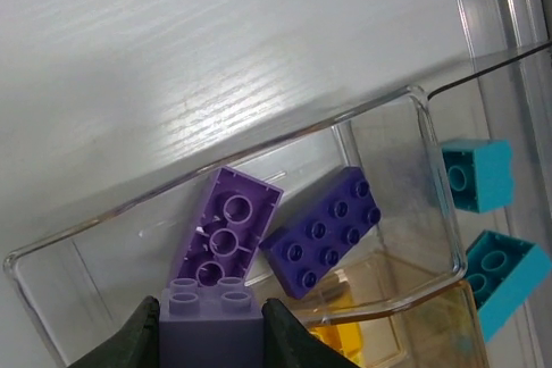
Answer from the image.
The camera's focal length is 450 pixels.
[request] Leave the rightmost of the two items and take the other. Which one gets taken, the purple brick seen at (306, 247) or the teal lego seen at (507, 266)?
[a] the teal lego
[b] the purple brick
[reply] b
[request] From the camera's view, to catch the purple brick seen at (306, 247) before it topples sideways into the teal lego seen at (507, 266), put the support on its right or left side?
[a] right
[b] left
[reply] a
